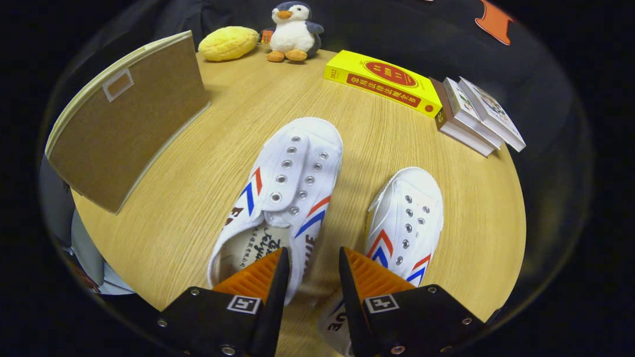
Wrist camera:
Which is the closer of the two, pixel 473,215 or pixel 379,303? pixel 379,303
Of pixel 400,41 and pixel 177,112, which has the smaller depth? pixel 177,112
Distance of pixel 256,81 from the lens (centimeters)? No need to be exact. 33
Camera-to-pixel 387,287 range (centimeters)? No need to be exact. 8
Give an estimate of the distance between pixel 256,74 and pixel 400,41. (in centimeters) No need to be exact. 46
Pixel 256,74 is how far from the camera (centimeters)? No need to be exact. 35
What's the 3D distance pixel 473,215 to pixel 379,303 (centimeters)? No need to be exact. 27
